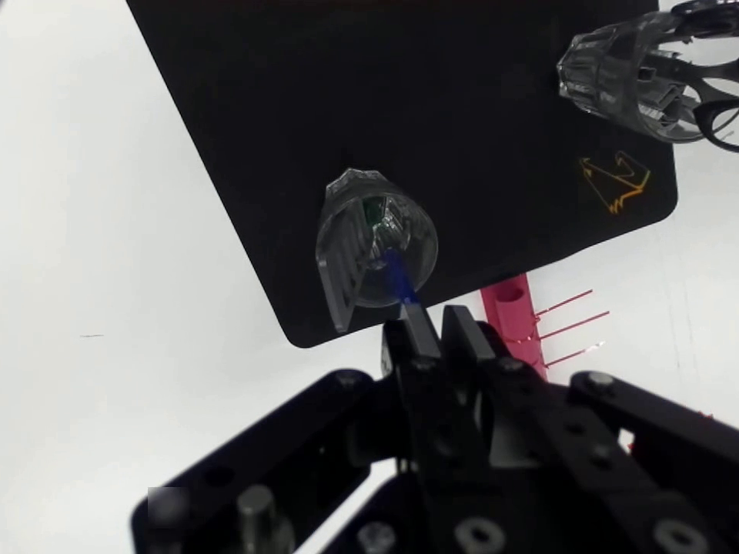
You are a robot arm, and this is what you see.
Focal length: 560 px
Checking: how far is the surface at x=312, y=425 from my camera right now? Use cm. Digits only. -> 10.3
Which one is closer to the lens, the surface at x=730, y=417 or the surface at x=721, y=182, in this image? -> surface at x=721, y=182
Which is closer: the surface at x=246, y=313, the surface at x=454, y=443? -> surface at x=454, y=443
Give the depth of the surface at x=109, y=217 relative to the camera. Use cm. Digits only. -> 45.8
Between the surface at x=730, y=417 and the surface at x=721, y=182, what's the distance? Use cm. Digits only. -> 27.2
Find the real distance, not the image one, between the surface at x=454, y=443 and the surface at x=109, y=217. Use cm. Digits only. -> 43.7
